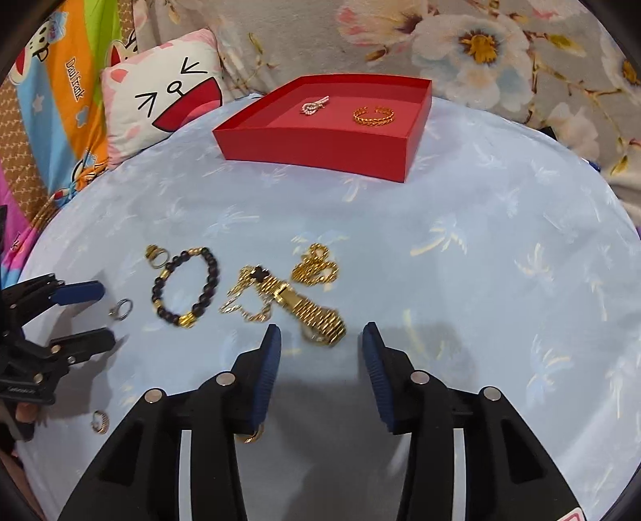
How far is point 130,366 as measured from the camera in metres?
0.12

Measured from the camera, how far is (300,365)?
0.391 feet

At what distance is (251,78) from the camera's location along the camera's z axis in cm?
51.0

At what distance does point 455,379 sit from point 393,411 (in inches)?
2.60

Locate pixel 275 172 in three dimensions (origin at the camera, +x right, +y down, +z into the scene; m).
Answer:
(-0.049, -0.096, 0.256)

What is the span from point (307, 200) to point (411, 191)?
9.4 centimetres

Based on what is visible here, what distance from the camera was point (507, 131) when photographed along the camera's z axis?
257 millimetres

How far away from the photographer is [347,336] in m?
0.13

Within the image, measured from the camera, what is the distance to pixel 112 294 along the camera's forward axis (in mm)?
164

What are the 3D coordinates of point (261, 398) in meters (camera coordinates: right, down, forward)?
(-0.019, 0.045, 0.071)

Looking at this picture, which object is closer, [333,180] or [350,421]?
[350,421]

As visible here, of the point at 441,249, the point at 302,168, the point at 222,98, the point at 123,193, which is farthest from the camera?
the point at 222,98

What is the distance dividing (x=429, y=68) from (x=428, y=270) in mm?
413

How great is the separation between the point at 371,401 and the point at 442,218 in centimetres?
14.7

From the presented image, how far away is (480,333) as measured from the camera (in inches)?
4.61

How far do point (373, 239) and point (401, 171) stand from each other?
3.25 inches

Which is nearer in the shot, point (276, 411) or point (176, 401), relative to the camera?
point (176, 401)

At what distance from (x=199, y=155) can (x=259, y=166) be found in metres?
0.15

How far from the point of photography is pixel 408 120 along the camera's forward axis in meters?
0.30

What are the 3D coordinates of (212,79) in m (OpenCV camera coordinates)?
(-0.271, -0.459, 0.460)

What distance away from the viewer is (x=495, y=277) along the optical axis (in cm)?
14.0

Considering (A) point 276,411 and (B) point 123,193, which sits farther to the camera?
(B) point 123,193

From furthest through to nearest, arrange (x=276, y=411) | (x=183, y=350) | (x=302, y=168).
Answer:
(x=302, y=168) → (x=183, y=350) → (x=276, y=411)
